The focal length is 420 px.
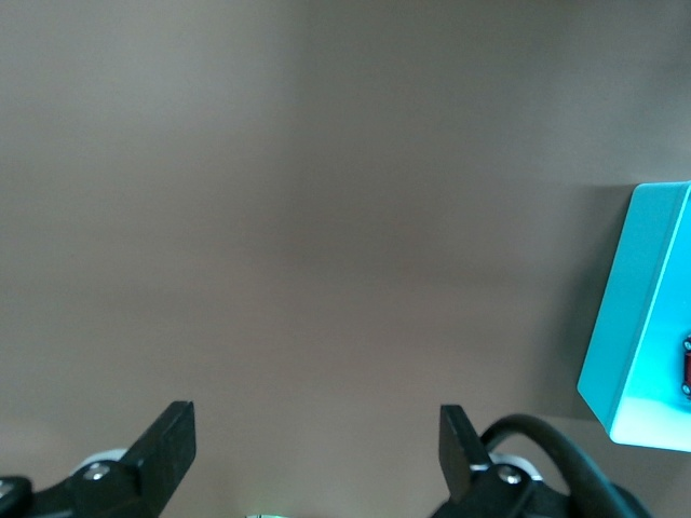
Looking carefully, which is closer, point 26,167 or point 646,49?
point 646,49

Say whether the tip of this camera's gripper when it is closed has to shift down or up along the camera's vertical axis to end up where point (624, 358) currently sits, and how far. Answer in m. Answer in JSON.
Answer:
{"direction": "down", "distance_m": 0.052}

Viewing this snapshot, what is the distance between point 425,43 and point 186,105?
0.301 meters

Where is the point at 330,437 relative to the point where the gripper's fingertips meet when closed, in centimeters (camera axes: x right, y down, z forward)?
(-1.5, 20.5, 45.9)

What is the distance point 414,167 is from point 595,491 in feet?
1.529

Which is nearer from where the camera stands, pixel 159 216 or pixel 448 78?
pixel 448 78

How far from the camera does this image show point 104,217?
550 mm

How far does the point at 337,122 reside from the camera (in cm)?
51.6

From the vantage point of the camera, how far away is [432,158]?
52.4cm

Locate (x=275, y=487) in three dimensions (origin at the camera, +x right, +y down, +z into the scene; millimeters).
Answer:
(-113, 353, 646)

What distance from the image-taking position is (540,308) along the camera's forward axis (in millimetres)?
567

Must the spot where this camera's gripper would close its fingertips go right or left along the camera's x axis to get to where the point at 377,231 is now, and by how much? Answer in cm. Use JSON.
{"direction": "right", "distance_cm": 4.9}

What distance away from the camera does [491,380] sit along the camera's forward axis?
59.4cm

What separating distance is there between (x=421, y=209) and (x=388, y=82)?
161mm

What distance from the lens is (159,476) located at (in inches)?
4.82

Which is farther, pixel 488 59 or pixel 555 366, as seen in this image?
pixel 555 366

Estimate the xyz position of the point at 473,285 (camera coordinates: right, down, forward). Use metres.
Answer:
(0.168, 0.033, 0.562)

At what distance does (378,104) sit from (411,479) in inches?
21.52

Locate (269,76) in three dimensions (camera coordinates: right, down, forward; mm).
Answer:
(-96, -224, 504)

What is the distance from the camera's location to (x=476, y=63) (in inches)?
19.57

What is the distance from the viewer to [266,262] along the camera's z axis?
1.837 feet

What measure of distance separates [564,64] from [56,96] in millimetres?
622

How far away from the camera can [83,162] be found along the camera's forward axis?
1.750 feet

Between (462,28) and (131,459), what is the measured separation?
53.4 centimetres

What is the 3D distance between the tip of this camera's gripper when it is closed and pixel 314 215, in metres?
0.399
